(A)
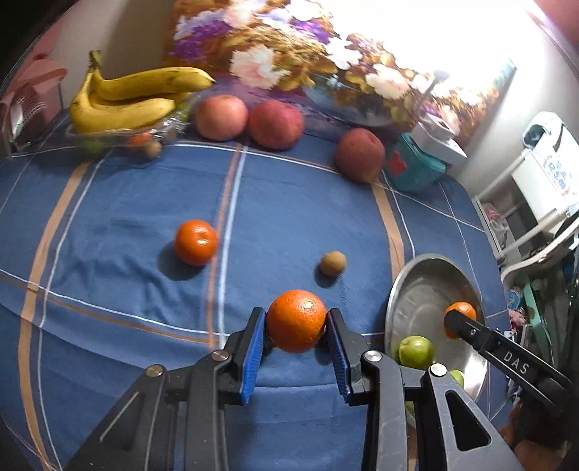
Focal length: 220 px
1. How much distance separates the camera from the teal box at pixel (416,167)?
295 mm
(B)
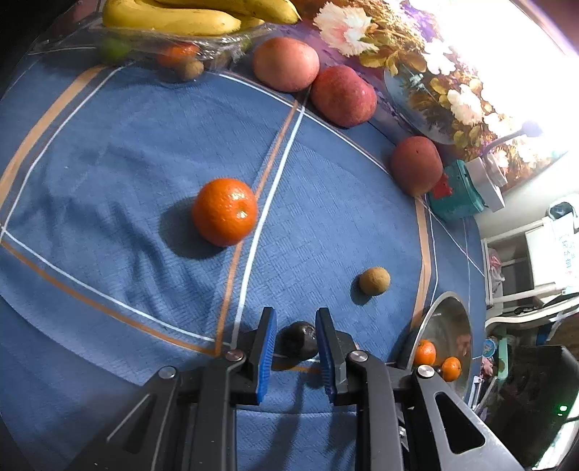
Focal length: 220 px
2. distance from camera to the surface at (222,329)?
123 mm
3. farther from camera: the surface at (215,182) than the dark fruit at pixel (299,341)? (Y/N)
N
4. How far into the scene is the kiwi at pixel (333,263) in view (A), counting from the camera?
208 mm
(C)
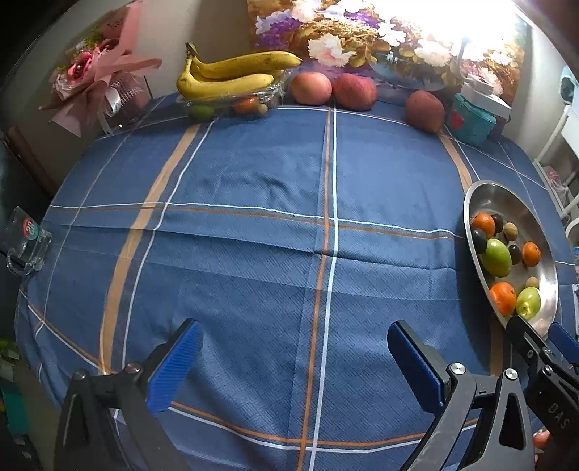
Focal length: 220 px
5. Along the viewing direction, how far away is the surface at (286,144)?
271 mm
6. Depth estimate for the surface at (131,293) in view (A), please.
155 mm
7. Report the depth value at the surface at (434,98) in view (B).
205 mm
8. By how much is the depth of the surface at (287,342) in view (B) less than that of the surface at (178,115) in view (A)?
52 mm
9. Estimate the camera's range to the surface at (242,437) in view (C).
135 mm
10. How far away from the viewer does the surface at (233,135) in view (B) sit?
153 mm
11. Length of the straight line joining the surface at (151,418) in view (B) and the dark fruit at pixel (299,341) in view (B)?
103 mm
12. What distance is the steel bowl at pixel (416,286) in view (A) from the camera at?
254 mm
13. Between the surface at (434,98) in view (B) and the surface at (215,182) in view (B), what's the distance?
314 mm
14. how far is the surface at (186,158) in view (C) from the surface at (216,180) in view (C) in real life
81 mm
